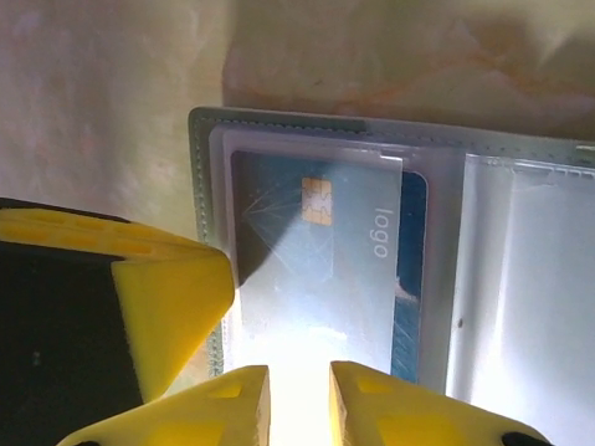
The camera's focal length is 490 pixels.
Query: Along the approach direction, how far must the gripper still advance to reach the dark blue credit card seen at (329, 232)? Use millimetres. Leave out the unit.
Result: 31
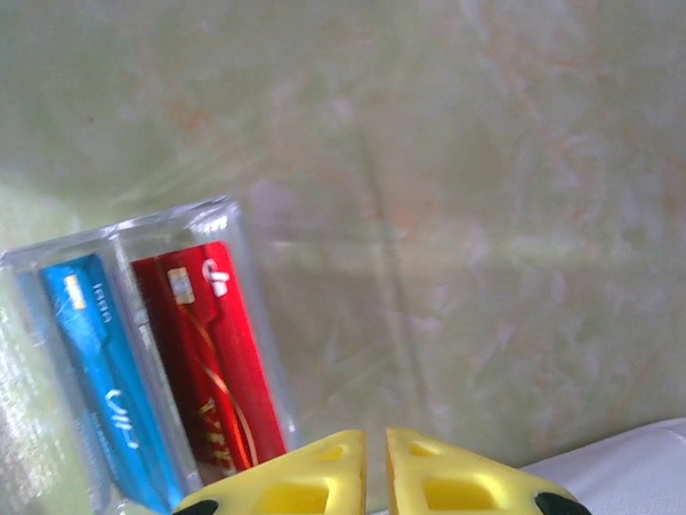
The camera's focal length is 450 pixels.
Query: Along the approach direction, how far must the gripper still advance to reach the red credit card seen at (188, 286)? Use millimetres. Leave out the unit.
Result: 48
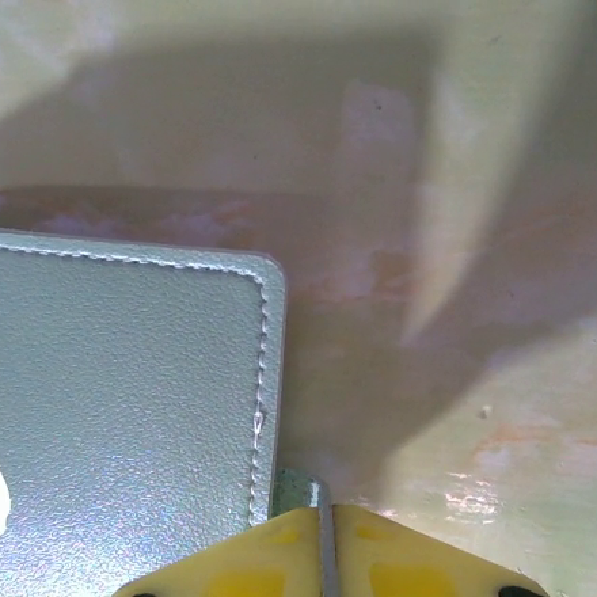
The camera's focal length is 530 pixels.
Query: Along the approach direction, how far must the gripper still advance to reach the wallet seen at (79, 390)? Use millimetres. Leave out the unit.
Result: 12
